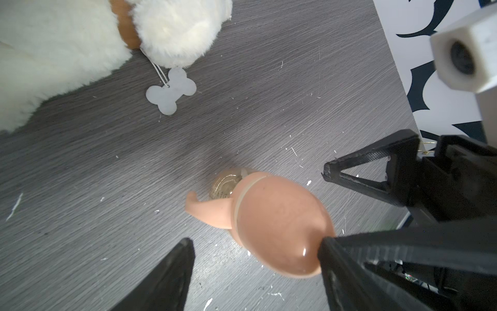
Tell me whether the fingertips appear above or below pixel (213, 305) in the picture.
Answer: above
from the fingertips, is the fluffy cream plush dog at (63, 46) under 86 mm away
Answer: no
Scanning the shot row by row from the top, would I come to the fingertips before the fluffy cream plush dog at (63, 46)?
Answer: no
